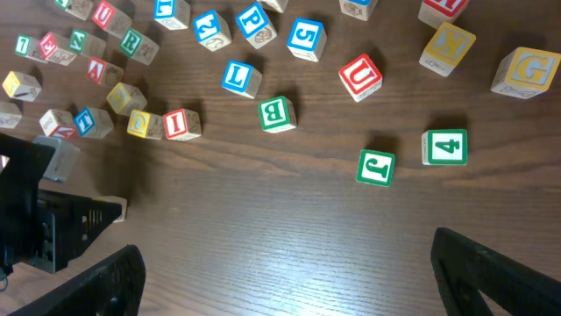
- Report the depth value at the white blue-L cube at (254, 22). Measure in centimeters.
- Roughly 30.1 centimeters from the viewpoint.
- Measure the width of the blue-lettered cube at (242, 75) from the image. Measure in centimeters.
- I'd say 4.0 centimeters.
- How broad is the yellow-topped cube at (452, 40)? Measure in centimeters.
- I'd say 3.0 centimeters.
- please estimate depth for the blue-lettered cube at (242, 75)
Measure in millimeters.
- Somewhere near 303 millimeters.
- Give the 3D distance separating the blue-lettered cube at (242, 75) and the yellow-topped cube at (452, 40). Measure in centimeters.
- That's roughly 19.8 centimeters.
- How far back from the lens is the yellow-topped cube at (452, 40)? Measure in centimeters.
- Looks like 24.1 centimeters.
